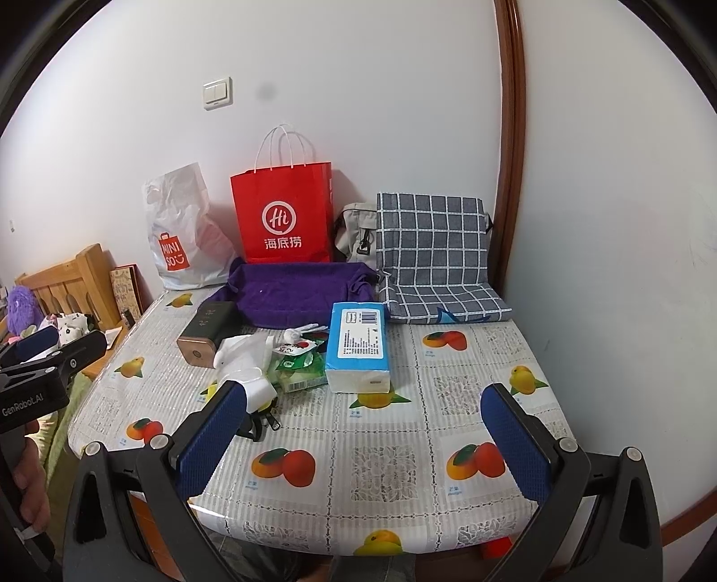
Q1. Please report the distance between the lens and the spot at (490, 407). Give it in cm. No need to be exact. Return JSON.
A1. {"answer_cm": 10}

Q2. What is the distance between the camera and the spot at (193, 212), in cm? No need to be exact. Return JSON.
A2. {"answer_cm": 53}

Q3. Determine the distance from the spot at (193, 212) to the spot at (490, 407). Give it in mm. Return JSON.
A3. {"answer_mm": 670}

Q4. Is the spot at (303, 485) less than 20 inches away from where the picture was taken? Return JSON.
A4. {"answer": true}

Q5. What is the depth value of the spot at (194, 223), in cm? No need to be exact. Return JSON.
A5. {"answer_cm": 53}

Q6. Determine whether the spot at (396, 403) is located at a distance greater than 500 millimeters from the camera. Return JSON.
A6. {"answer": false}

